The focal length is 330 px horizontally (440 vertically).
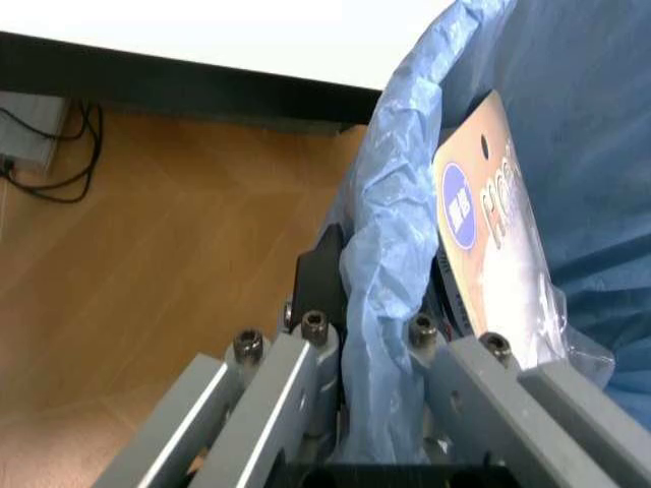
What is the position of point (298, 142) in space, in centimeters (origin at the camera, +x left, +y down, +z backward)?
(7.8, -26.3, -111.4)

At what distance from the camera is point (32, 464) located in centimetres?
60.8

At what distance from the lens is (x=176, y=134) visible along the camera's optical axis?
3.097ft

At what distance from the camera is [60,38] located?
13.1 centimetres

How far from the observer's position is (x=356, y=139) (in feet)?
4.015

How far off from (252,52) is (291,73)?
0.020m

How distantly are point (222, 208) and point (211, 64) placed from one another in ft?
2.651

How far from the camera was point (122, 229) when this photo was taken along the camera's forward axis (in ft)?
2.639

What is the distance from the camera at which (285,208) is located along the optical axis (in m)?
1.012

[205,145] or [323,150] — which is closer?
[205,145]

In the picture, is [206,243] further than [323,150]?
No

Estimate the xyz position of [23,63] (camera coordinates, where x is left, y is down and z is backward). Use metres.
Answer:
(0.128, -0.059, -0.140)

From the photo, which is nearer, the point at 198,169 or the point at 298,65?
the point at 298,65

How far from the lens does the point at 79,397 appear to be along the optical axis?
2.186ft

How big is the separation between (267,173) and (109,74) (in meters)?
0.885

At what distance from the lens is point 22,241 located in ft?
2.341

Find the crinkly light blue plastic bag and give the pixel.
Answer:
(392, 253)

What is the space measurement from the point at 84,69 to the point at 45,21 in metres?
0.021
